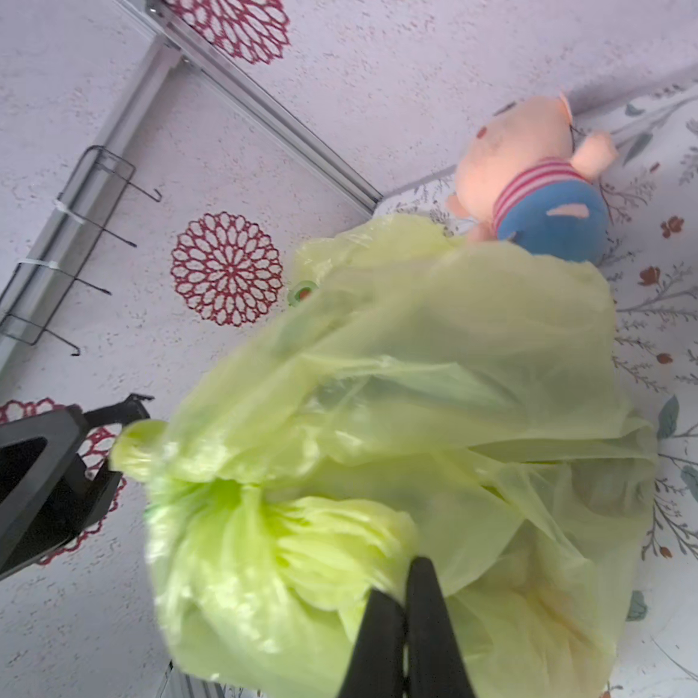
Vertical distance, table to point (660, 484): 0 mm.
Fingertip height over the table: 211 mm.
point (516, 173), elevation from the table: 76 mm.
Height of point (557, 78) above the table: 28 mm.
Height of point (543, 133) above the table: 75 mm.
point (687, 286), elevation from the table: 0 mm.
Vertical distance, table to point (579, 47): 46 mm.
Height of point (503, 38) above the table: 94 mm.
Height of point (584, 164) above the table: 57 mm.
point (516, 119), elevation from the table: 91 mm.
